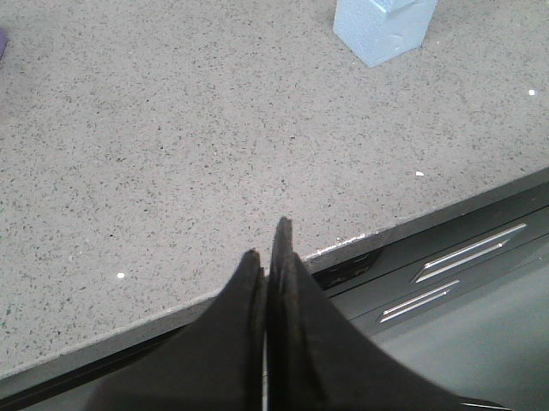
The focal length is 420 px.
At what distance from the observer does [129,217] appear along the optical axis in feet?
0.997

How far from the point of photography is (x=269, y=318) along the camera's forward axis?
102 mm

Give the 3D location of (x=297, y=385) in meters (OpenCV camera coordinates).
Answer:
(0.003, 0.031, 0.066)

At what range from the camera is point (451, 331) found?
1.031 meters

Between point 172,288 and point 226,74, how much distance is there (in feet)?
0.642

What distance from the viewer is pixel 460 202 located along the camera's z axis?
0.314 meters

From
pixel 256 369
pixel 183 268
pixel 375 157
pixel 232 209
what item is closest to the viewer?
pixel 256 369

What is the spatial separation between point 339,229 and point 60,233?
0.196m

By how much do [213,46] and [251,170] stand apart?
14.3 centimetres

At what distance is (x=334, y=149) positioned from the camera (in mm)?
335

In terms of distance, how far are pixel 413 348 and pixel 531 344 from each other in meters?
0.286

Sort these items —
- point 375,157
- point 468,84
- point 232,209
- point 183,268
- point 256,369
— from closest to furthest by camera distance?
point 256,369
point 183,268
point 232,209
point 375,157
point 468,84

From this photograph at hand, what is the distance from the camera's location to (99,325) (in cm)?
26.5

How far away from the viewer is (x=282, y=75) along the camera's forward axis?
0.375 meters

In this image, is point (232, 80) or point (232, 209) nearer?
point (232, 209)

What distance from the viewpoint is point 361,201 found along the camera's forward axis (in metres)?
0.311

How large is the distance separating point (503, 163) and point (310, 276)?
288mm

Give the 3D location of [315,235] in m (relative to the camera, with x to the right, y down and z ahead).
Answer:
(0.028, 0.035, 0.297)

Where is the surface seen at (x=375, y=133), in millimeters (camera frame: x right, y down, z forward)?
(81, -44, 343)

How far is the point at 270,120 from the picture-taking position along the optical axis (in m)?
0.350

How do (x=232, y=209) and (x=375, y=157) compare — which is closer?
(x=232, y=209)

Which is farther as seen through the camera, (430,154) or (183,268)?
(430,154)

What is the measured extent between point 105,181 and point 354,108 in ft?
0.685
